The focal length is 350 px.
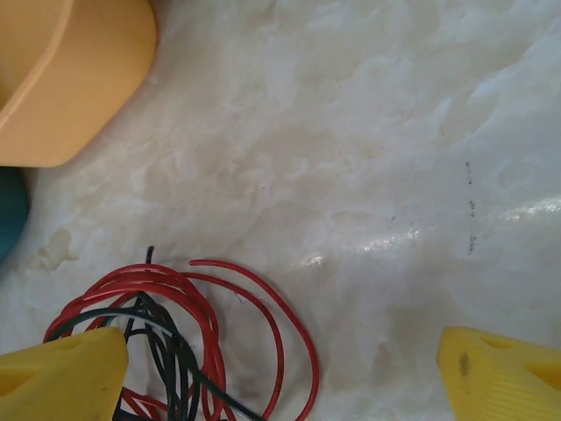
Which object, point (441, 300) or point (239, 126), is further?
point (239, 126)

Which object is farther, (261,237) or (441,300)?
(261,237)

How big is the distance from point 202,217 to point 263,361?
0.09 metres

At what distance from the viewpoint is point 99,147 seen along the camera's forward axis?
23.5cm

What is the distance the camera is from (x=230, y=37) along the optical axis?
0.633ft

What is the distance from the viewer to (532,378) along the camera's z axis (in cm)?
6.5

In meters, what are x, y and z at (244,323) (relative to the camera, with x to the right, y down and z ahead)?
(-0.019, 0.059, 0.188)

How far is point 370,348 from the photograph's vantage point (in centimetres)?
16.1

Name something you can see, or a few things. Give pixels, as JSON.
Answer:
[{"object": "cables", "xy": [167, 325]}]

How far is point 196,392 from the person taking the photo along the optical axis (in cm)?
16.8

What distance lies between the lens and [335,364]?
0.17 m

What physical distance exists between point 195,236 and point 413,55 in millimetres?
146

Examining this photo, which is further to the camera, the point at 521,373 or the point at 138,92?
the point at 138,92

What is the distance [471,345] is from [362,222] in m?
0.09

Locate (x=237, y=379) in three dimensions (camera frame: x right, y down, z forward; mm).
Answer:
(-24, 91, 189)

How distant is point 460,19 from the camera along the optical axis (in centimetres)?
14.6

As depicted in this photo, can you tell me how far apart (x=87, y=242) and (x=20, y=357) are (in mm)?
184

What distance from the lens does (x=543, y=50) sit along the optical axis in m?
0.14
